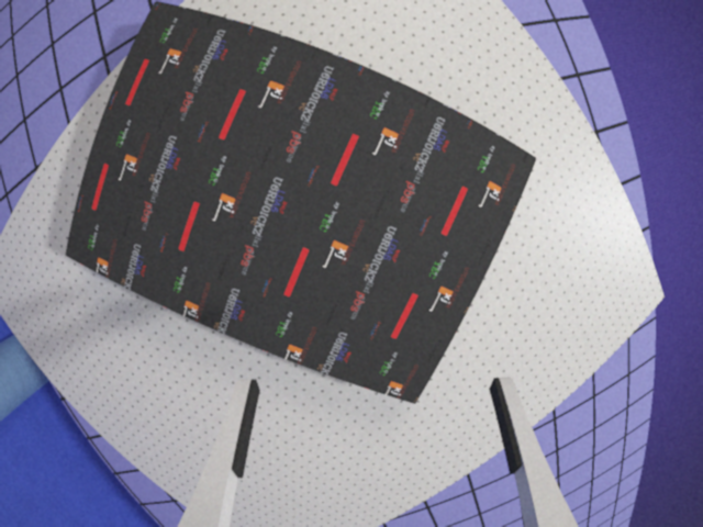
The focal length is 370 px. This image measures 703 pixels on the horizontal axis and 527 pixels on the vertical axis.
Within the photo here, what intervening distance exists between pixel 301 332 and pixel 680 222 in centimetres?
167.1

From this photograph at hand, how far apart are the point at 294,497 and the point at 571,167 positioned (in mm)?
326

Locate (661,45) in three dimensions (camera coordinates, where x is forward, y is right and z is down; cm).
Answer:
(91.9, 127.0, -89.3)

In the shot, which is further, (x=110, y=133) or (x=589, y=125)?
(x=589, y=125)

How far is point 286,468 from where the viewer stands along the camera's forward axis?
0.25 meters

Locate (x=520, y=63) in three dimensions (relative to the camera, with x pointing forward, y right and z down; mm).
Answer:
(193, 108, -129)

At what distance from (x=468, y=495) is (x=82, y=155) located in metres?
0.40

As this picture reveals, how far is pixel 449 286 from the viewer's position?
189mm

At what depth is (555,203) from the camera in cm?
21.4

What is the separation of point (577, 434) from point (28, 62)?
553 millimetres

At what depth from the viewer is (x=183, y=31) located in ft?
0.50

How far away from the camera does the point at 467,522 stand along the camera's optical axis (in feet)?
0.91

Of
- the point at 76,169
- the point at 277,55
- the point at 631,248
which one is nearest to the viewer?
the point at 277,55

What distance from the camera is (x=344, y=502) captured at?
259 mm

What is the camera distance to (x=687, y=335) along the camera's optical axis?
1210 mm

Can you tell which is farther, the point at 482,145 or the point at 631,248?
the point at 631,248

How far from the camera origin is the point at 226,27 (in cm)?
15.3
